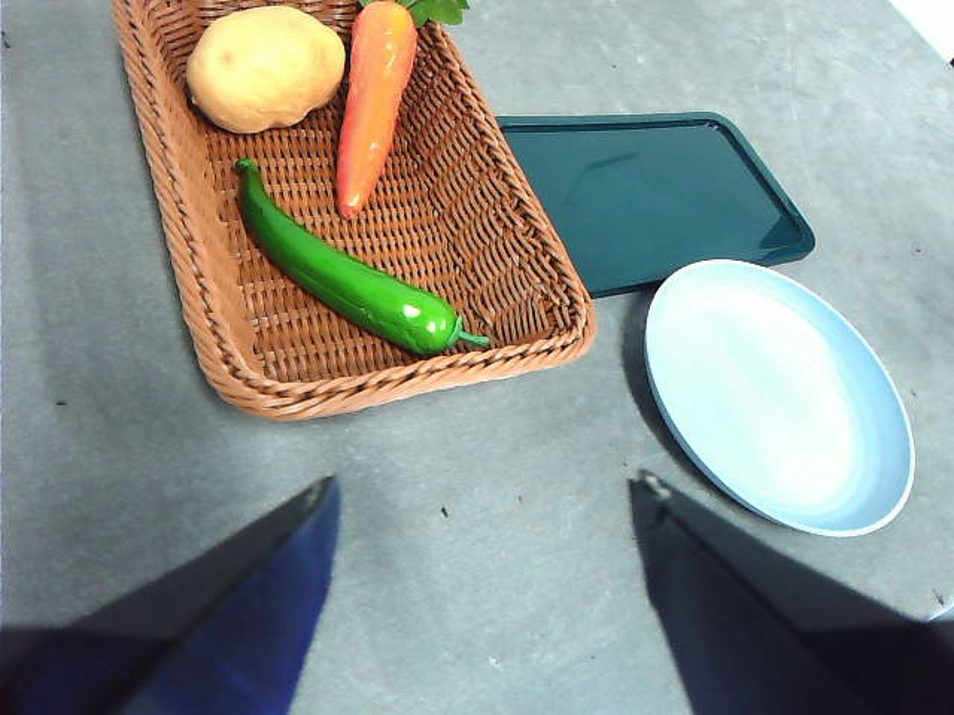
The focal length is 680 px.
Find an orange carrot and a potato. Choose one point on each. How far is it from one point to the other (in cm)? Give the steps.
Orange carrot: at (370, 100), depth ≈ 40.5 cm
Potato: at (266, 64), depth ≈ 37.4 cm
Offset in the image plane ≈ 5.2 cm
Depth offset = 40.5 − 37.4 = 3.1 cm
Total distance = √(offset in the image plane² + depth offset²) = √(5.2² + 3.1²) = 6.1 cm
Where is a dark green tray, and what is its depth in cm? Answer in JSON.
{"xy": [640, 195], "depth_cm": 50.7}
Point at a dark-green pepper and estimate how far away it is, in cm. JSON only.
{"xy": [345, 280], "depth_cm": 34.1}
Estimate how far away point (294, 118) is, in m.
0.402
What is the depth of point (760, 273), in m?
0.488
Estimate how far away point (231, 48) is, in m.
0.369
